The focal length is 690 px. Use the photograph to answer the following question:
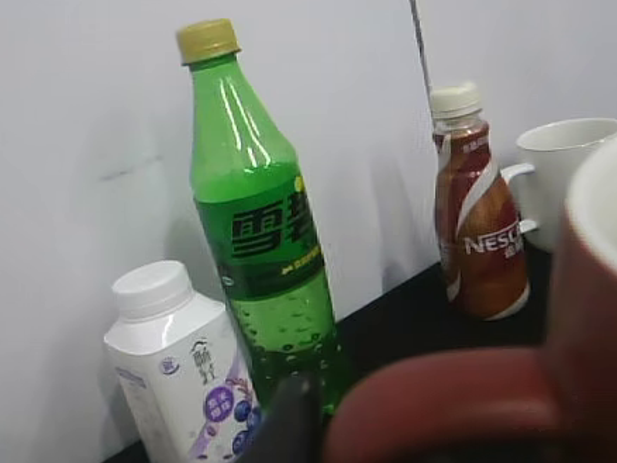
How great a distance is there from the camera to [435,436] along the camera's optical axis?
7.9 cm

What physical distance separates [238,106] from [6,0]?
5.15 inches

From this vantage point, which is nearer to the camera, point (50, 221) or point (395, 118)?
point (50, 221)

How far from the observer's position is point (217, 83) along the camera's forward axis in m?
0.36

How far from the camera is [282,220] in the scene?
0.36 meters

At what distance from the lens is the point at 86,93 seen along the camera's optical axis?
1.291ft

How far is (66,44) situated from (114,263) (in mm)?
125

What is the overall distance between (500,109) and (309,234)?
31.6 centimetres

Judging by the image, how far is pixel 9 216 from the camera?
375mm

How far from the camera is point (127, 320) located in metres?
0.36

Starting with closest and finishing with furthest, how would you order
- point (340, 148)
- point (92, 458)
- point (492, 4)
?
point (92, 458) → point (340, 148) → point (492, 4)

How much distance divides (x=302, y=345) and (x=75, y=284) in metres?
0.13

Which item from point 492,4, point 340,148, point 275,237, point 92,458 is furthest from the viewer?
point 492,4

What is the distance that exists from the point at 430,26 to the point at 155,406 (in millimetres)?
367

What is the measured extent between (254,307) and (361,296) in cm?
17.5

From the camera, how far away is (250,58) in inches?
17.97

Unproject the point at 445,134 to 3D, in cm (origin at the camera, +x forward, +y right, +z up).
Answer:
(44.5, 8.8, 6.3)

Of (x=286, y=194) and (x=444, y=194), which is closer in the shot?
(x=286, y=194)

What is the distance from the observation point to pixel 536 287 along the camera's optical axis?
49.4 cm

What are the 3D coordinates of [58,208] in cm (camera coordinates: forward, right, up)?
(38.9, -13.9, 1.2)

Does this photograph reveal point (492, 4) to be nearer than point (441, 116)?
No

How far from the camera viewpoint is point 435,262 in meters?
0.58

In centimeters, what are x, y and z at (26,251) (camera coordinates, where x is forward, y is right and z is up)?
(38.1, -15.3, -1.1)
